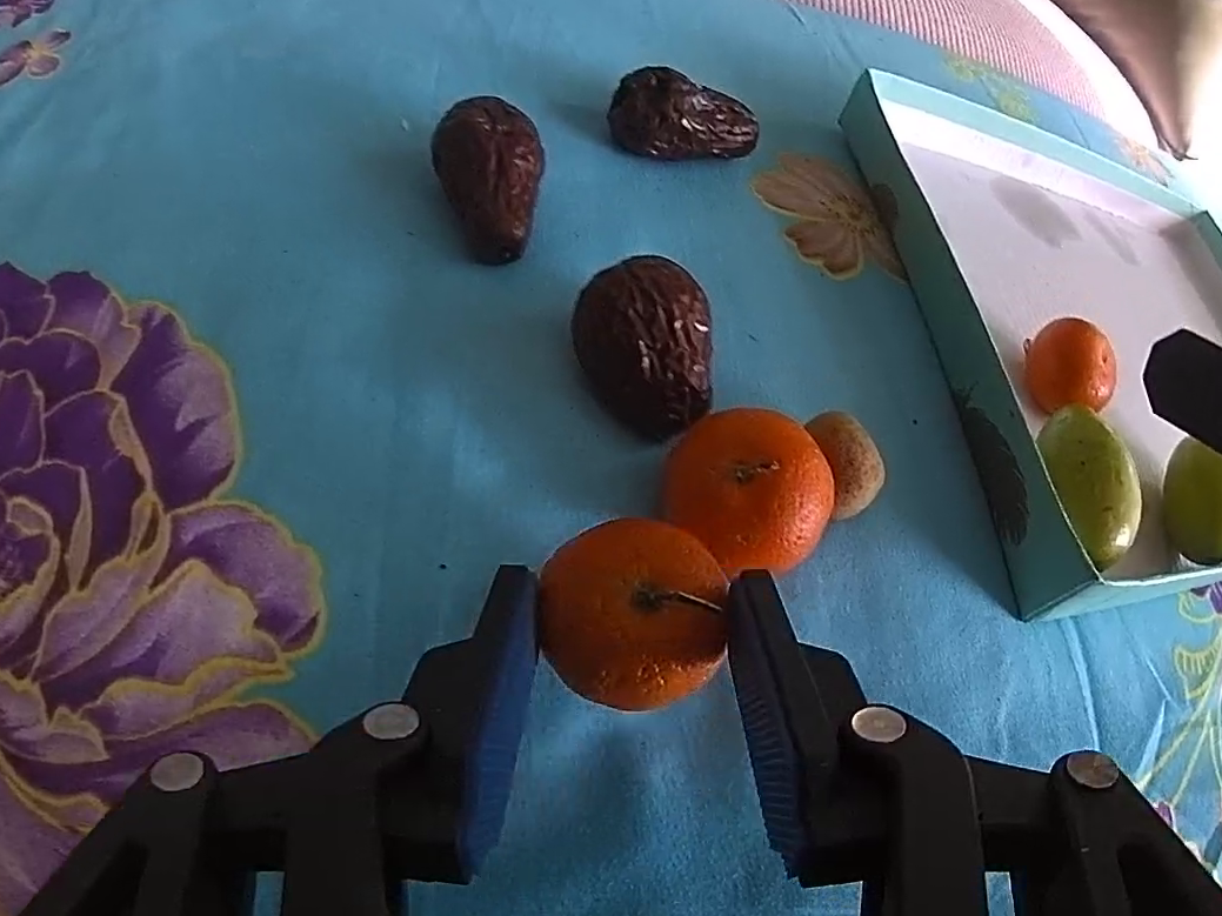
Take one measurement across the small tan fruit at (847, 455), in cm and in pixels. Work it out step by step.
Physical size ≈ 2.6 cm
Edges: (834, 411), (865, 510)
Size in the image = √((865 − 834)² + (510 − 411)²) = 104 px
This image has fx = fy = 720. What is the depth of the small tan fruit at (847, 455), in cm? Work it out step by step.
Depth = focal length × physical size / size in the image = 720 × 2.6 / 104 = 18.0 cm
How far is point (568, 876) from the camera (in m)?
0.12
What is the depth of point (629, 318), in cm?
17.0
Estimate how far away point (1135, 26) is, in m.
0.56
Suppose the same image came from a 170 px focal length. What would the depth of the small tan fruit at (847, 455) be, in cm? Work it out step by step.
Depth = focal length × physical size / size in the image = 170 × 2.6 / 104 = 4.2 cm
